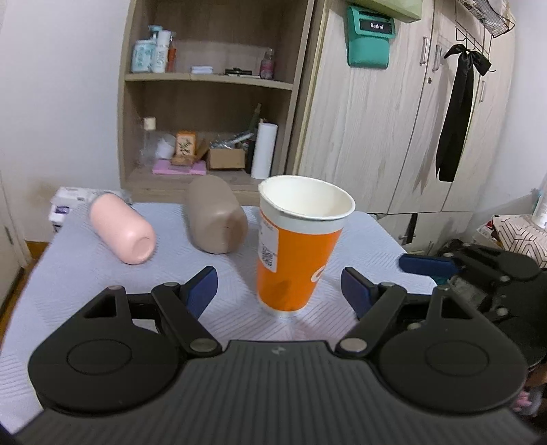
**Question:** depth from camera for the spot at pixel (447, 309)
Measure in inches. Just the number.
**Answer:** 3.0

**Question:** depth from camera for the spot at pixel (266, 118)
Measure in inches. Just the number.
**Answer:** 34.0

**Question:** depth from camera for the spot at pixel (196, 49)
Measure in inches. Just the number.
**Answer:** 29.2

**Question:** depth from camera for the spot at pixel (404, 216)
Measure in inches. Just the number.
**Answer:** 36.4

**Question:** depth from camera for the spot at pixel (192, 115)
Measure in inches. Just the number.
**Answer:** 34.0

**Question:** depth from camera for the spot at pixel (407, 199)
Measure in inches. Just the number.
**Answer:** 34.5

